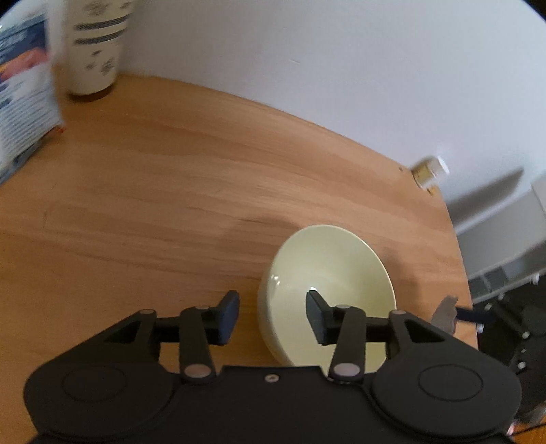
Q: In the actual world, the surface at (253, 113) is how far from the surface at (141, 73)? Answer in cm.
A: 16.3 centimetres.
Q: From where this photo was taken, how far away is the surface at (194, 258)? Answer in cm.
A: 19.7 centimetres.
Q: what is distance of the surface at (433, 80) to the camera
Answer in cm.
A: 26.9 centimetres.
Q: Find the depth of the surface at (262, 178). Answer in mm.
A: 266 millimetres.
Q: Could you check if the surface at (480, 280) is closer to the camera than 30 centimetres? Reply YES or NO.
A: NO.
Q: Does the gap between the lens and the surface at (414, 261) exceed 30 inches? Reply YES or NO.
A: NO.
